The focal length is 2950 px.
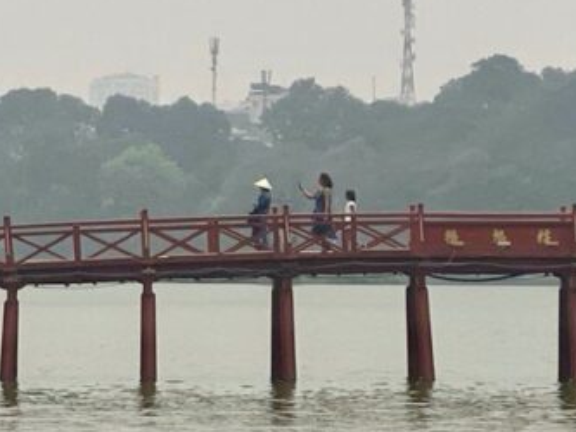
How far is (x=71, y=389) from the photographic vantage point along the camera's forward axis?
6009cm

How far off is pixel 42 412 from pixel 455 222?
28.7 ft

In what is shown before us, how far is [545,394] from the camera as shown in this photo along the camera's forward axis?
58242 mm

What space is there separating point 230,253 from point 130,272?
1948 mm

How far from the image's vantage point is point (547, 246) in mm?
56146

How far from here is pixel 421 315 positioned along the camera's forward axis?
58.7 m

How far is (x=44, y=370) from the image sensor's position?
70.4 m

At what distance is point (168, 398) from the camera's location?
186 feet

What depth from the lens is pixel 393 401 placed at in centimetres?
5547

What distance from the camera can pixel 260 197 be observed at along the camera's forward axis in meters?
56.9

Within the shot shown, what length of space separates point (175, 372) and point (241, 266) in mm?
14187

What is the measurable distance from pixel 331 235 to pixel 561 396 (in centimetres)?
569

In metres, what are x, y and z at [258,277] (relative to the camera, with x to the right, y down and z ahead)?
(-0.57, 1.19, 57.07)

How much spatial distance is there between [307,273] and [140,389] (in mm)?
4011

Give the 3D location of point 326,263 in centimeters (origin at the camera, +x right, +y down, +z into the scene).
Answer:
(72, 90, 5583)

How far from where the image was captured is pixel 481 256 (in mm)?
55941

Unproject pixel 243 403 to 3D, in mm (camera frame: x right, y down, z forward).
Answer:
(-842, 3508, 55299)
